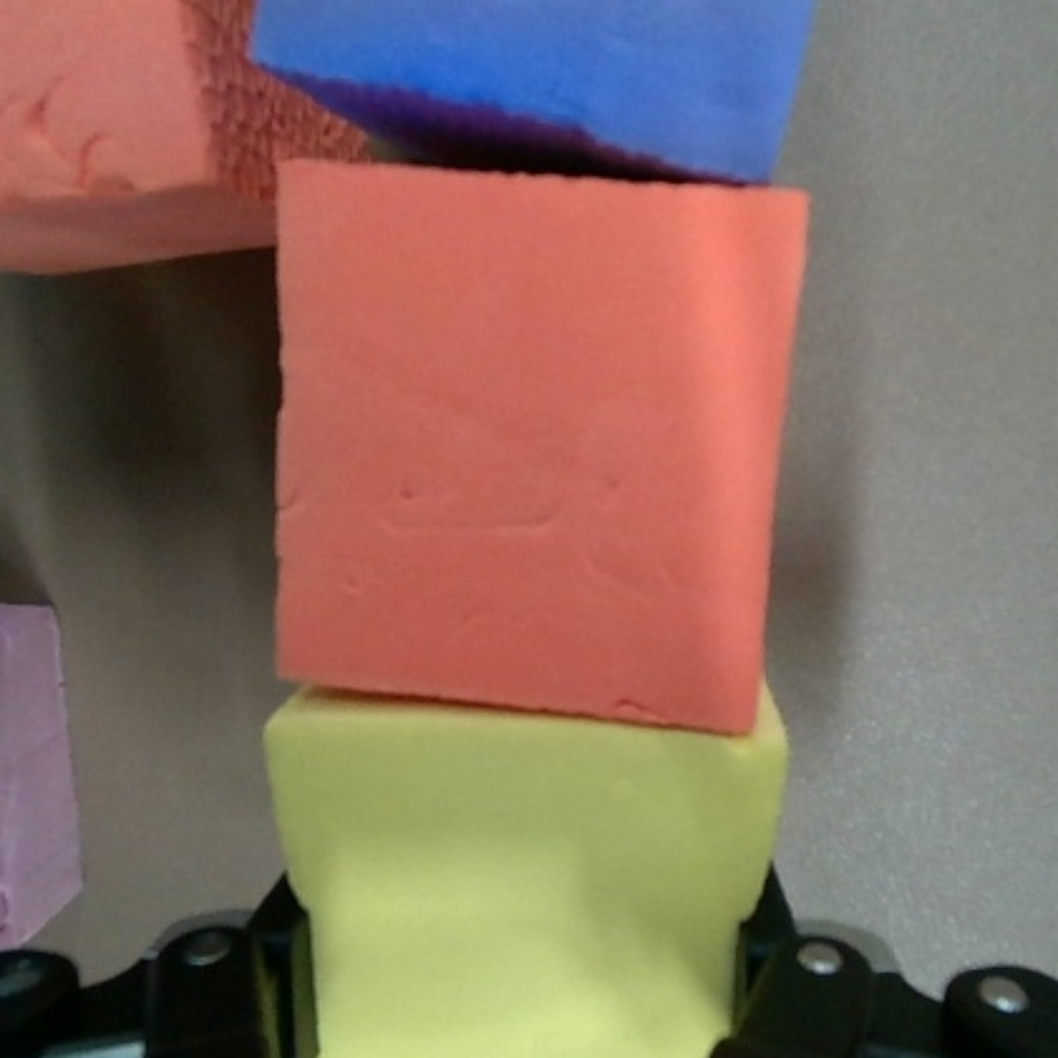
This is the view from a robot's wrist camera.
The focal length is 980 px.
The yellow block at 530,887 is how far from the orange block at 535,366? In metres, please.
It's about 0.062m.
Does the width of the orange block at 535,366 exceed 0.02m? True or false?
true
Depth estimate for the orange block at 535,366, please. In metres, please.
Roughly 0.101m from the viewpoint.
